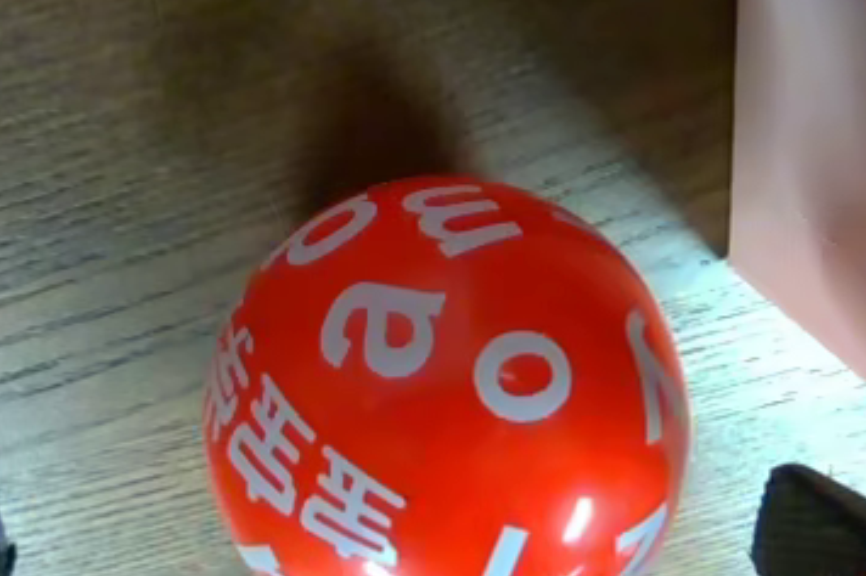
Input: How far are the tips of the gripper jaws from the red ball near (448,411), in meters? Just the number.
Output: 0.024
